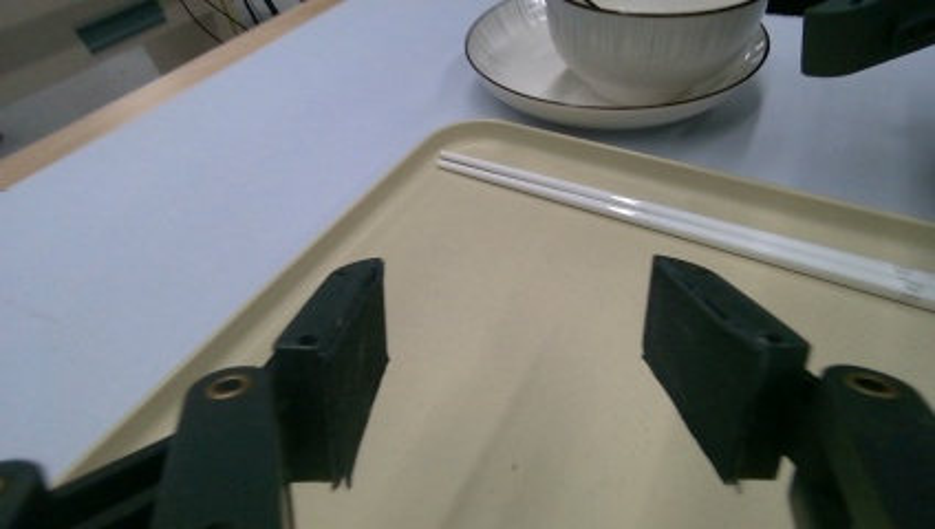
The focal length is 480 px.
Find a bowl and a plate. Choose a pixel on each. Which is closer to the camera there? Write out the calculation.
Bowl: at (640, 51), depth: about 22.8 cm
Plate: at (514, 60), depth: about 32.3 cm
Comparison: 22.8 < 32.3
Answer: bowl
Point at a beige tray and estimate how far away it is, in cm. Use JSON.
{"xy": [528, 435], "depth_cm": 16.1}
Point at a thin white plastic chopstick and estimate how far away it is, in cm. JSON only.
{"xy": [858, 278], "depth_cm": 18.5}
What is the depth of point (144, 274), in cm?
23.3
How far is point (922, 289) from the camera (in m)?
0.179
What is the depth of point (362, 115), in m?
0.313
